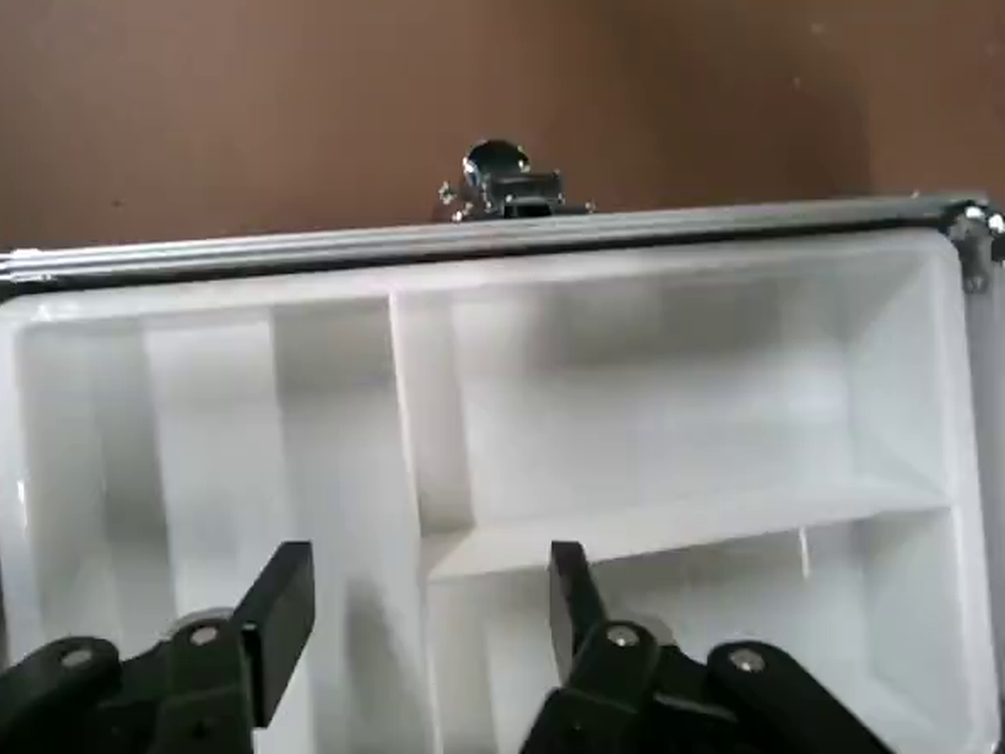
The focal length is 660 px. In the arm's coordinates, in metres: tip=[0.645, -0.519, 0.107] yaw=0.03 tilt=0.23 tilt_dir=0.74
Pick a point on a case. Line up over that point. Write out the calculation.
Case: pixel (724, 398)
Spot straight below the gripper: (422, 545)
Gap right in the image ≈ 0.090 m
Gap up in the image ≈ 0.039 m
Image right, in the arm's axes = (cos(yaw), sin(yaw)) = (cos(0.03), sin(0.03)) = (1.000, 0.030)
Image up, in the arm's axes = (-sin(yaw), cos(yaw)) = (-0.030, 1.000)
Move = gap right × image right + gap up × image up = 0.090 × (1.000, 0.030) + 0.039 × (-0.030, 1.000) = (0.089, 0.042) m
New position = tip + move = (0.645, -0.519) + (0.089, 0.042) = (0.734, -0.477) m
Distance to move = √(0.089² + 0.042²) = 0.098 m
Lined up to begin with (within 0.02 m)? 0.098 ≥ 0.02, so no
